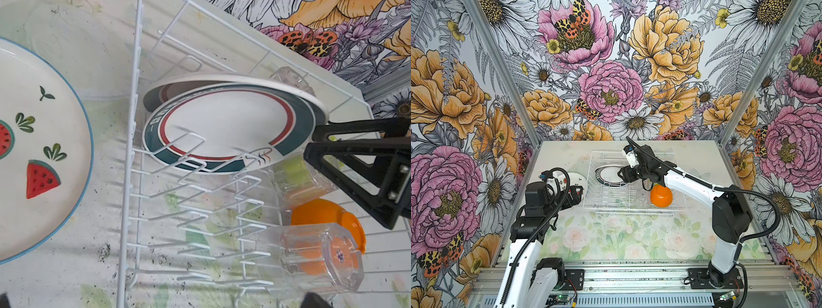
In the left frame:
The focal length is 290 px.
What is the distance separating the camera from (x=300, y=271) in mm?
342

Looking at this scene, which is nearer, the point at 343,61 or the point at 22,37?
the point at 22,37

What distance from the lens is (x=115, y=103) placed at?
36.3 centimetres

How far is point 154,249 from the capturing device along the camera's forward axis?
330 millimetres

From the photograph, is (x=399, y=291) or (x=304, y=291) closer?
(x=304, y=291)

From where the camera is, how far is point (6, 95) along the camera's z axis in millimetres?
258

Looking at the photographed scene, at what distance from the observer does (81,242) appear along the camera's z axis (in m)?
0.28

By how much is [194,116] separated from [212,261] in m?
0.18

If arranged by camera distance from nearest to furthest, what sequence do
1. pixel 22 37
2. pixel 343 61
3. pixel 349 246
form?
pixel 22 37 → pixel 349 246 → pixel 343 61

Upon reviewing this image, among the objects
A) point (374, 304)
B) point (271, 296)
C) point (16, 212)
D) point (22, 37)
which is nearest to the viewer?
point (16, 212)

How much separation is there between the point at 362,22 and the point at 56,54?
2.218 ft

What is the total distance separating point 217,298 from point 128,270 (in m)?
0.13

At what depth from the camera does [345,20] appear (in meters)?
0.71

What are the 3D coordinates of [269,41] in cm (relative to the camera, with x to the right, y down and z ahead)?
(13.7, -23.9, 68.5)

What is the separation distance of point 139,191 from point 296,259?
190mm

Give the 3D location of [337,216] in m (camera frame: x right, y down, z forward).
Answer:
(0.178, 0.080, 0.446)

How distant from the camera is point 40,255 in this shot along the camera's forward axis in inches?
9.91

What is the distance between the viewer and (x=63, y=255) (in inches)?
10.42

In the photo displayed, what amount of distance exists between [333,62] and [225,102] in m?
0.65

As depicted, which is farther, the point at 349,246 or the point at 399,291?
the point at 399,291

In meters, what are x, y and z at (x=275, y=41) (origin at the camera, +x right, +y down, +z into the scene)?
(0.161, -0.256, 0.736)

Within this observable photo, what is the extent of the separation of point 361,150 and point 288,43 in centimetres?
56.2

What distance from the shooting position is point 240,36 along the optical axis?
0.61 meters
